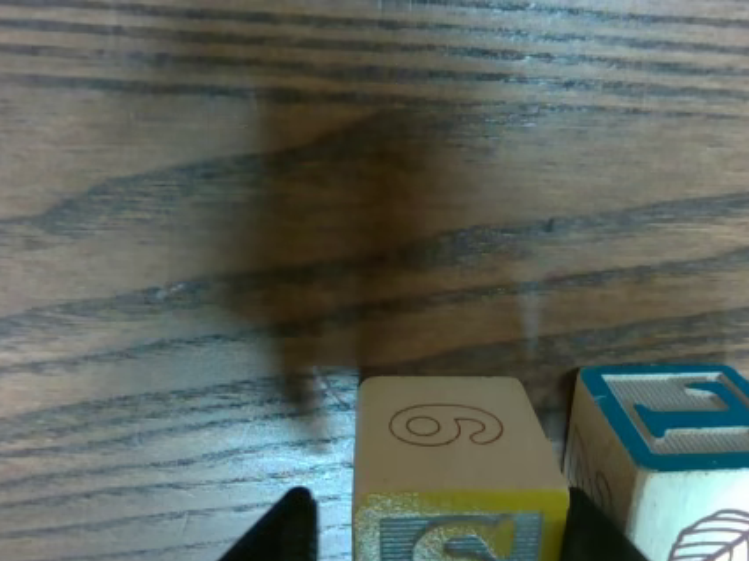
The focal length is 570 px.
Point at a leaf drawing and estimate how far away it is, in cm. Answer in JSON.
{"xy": [719, 553], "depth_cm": 8.3}
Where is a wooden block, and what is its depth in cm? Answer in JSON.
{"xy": [463, 493], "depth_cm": 7.4}
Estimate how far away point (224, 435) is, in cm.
10.4
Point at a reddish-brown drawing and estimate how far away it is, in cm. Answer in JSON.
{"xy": [428, 424], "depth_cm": 8.8}
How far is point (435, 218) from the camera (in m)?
0.091
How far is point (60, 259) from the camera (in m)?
0.089
